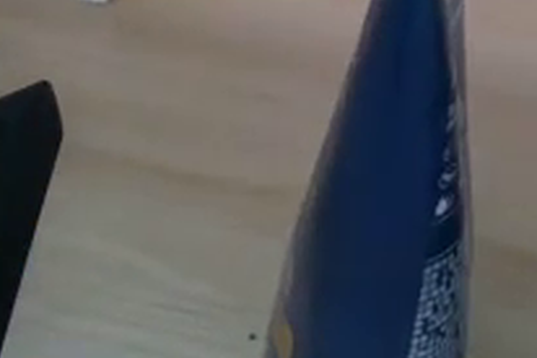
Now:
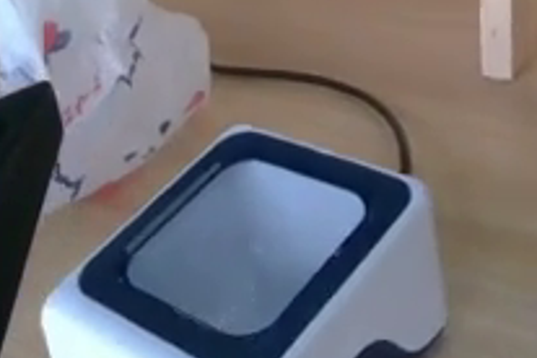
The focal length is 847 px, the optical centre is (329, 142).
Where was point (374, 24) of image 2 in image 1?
out of view
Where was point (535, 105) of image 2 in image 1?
[123, 26]
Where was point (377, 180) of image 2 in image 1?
out of view
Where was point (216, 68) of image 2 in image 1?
out of view
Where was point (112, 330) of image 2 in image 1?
out of view
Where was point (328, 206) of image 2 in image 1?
out of view
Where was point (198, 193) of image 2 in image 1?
out of view
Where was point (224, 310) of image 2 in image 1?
out of view
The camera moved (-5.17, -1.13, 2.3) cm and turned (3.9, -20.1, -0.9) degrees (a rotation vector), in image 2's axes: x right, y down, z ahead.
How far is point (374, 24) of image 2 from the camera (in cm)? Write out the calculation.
Same point in image 1: out of view, so can't triangulate
Depth ≈ 52.2 cm
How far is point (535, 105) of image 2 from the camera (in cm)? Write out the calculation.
Same point in image 1: (123, 26)
Lens distortion: small
With the camera's turn undone = (123, 26) rotated by (-3.9, 20.1, 0.9) degrees = (426, 86)
Shift in x = 426 - 535 = -109 px
Pixels from centre = 426 - 329 = 97 px
Depth = (focal length · move right - pixels from centre · move ahead) / shift = (847 · (-5.17) - 97 · 2.3) / (-109) = (-4378.99 - 223.1) / (-109) = -4602.09 / (-109) = 42.2 cm
